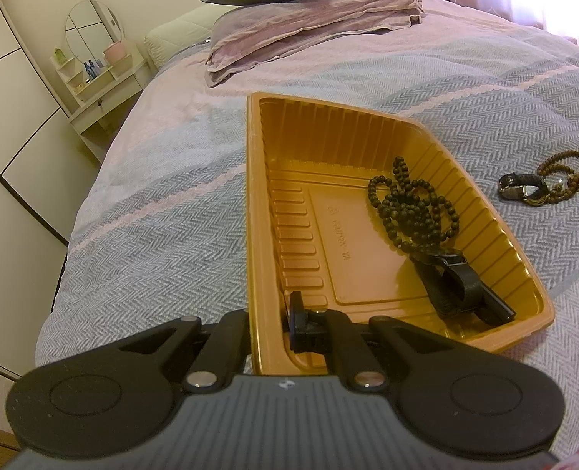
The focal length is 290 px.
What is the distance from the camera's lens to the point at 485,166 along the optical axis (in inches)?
10.84

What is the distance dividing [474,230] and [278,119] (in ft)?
0.686

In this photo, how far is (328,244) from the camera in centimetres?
22.7

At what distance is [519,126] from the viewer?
0.279 metres

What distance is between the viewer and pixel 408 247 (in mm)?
227

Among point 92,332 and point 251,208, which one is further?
point 92,332

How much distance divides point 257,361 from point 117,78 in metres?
1.987

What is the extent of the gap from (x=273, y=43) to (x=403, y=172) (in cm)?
65.5

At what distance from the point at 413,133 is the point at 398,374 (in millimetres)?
292

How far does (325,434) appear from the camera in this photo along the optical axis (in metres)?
0.043

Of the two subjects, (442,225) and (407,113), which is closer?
(442,225)

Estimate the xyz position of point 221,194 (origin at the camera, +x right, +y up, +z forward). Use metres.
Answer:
(-0.096, 0.056, 0.391)

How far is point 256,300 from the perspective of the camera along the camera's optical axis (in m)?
0.116

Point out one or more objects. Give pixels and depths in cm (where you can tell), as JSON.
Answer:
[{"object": "mirror", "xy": [98, 57]}, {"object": "gold plastic tray", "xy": [263, 222], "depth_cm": 14.7}, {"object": "watch", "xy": [524, 186], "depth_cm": 22.6}, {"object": "dark bead necklace", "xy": [408, 203]}]

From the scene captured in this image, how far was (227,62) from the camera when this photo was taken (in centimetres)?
69.2

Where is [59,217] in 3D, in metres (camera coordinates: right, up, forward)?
(-1.368, 0.096, 1.290)

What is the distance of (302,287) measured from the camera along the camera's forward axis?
0.646ft
